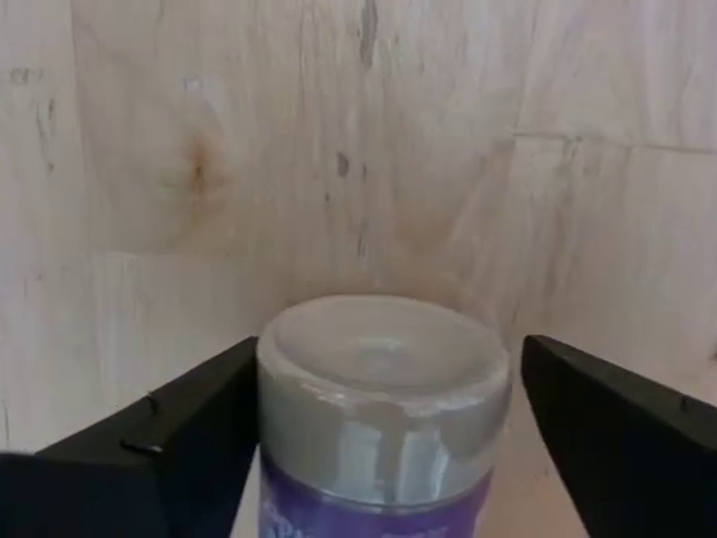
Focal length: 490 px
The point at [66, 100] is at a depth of 4 inches.
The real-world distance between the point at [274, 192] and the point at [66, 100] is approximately 2 inches.
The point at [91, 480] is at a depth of 2 inches.
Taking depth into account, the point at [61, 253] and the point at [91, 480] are 3 inches apart.
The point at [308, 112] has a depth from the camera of 4 inches.
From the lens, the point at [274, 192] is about 4 inches away.
